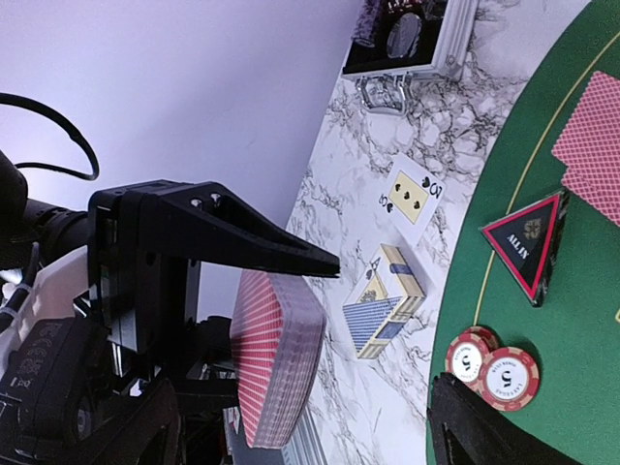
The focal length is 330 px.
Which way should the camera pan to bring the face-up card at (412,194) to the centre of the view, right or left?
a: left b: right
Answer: b
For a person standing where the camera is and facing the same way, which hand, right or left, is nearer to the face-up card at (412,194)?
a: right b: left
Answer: a
